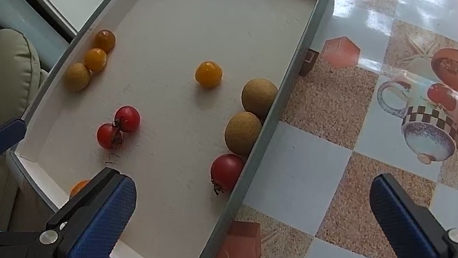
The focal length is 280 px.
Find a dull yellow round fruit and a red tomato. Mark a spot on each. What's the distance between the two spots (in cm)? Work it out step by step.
Dull yellow round fruit: at (244, 126), depth ≈ 17.0 cm
Red tomato: at (227, 167), depth ≈ 16.2 cm
Offset in the image plane ≈ 2.6 cm
Depth offset = 17.0 − 16.2 = 0.8 cm
Total distance = √(offset in the image plane² + depth offset²) = √(2.6² + 0.8²) = 2.7 cm
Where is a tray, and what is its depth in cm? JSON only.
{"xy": [242, 5], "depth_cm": 25.0}
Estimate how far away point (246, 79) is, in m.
0.212
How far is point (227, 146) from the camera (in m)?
0.177
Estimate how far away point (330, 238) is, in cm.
15.3
